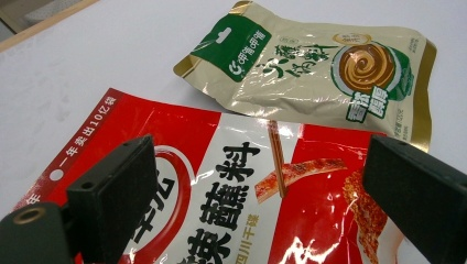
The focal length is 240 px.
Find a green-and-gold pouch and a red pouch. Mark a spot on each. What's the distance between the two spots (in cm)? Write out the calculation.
Green-and-gold pouch: pixel (319, 70), depth ~ 17.6 cm
Red pouch: pixel (248, 182), depth ~ 14.0 cm
Offset across the image ~ 9.3 cm
Depth offset = 17.6 - 14.0 = 3.6 cm
Distance = sqrt(offset across the image**2 + depth offset**2) = sqrt(9.3**2 + 3.6**2) = 10.0 cm
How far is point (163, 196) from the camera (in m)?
0.152
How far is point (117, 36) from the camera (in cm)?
27.6
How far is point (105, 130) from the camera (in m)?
0.181
